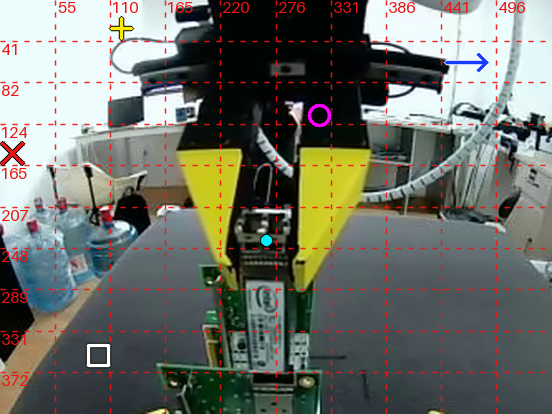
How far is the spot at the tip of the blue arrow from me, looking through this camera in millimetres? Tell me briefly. Somewhere near 2434 millimetres.
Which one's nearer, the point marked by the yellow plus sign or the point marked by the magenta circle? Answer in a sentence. The point marked by the magenta circle is nearer the lens.
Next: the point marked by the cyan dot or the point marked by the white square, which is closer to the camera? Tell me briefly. Should be the point marked by the cyan dot.
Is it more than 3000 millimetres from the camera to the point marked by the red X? no
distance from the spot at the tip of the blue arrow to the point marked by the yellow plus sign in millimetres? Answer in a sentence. That's roughly 3166 millimetres.
